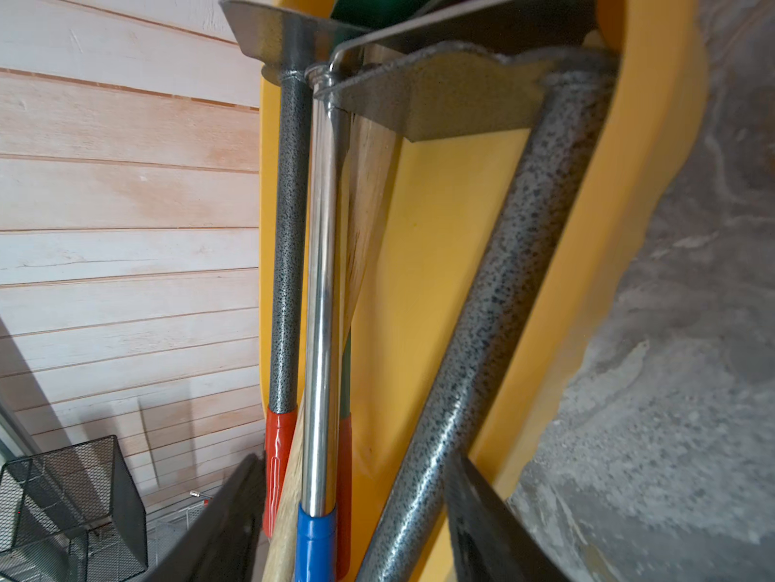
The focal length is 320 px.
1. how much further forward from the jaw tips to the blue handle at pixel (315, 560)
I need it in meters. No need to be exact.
~0.04 metres
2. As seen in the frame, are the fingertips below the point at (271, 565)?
Nope
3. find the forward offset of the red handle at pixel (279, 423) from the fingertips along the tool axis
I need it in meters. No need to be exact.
~0.12 metres
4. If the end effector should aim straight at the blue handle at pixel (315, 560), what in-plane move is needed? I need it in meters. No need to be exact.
0.03 metres left and 0.14 metres down
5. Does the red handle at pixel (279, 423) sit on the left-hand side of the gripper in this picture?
Yep
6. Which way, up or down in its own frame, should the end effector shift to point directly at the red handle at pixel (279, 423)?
Down
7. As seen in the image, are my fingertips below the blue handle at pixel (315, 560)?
Nope
